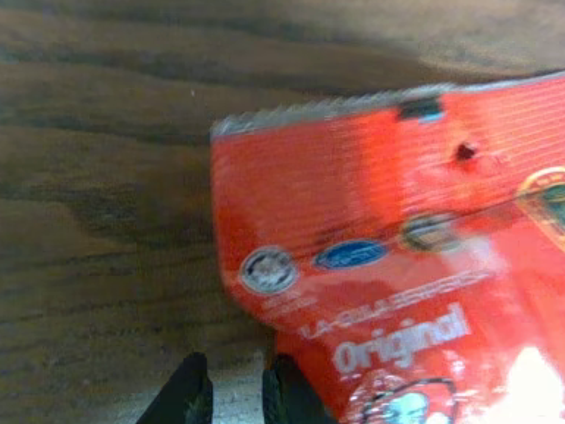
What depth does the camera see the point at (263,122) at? 0.105 meters
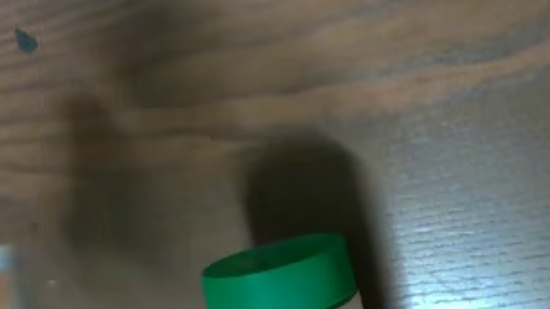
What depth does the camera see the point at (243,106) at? 0.296 meters
